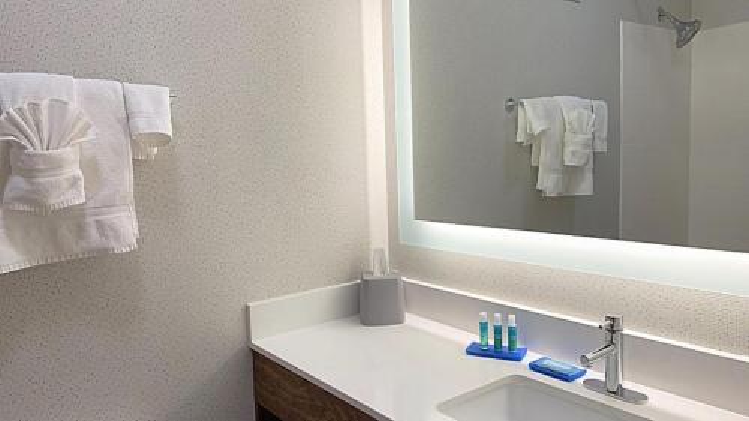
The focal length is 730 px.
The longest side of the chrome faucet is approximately sixteen centimetres.
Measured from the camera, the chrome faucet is one hundred forty-one centimetres away.
